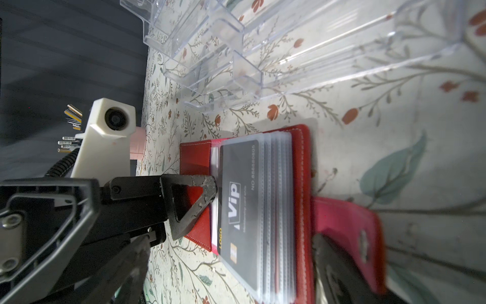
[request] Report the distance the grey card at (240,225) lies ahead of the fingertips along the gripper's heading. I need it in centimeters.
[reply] 1.5 cm
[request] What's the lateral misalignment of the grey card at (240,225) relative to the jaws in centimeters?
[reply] 0.2 cm to the right
